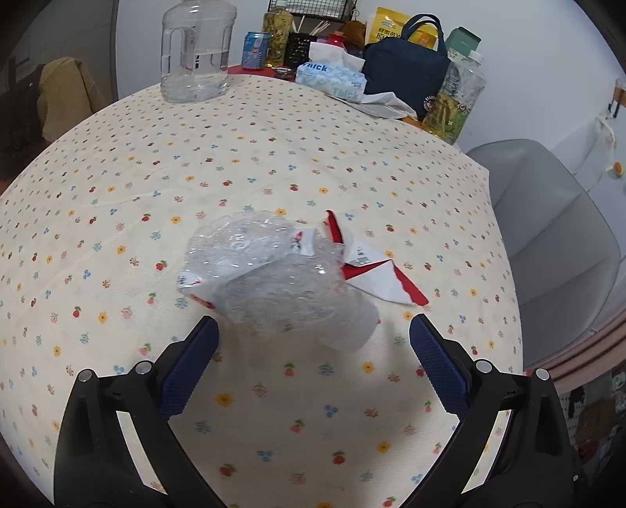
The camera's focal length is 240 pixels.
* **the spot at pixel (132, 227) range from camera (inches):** 5.5
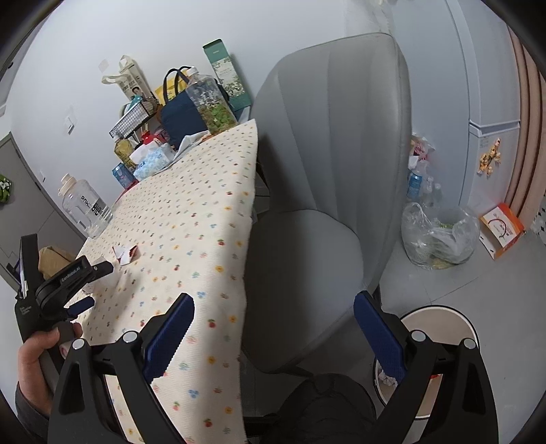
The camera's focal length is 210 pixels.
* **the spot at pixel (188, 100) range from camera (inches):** 20.8
